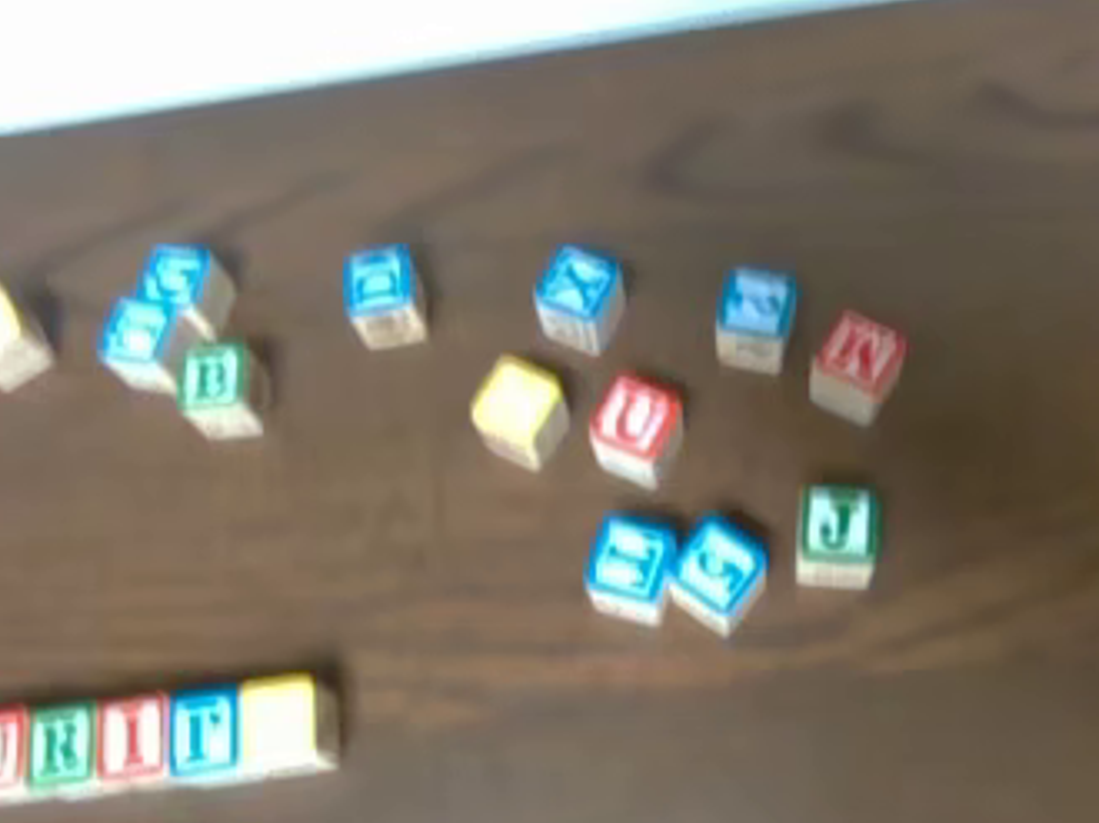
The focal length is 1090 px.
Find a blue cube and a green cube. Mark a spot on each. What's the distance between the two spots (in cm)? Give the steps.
Blue cube: pixel (581, 294), depth ≈ 48.1 cm
Green cube: pixel (840, 508), depth ≈ 43.4 cm
Gap across the image ≈ 14.2 cm
Depth gap = 48.1 − 43.4 = 4.7 cm
Straight-line distance = √(gap across the image² + depth gap²) = √(14.2² + 4.7²) = 15.0 cm
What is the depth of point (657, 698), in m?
0.445
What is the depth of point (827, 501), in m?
0.436
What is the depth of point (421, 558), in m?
0.478
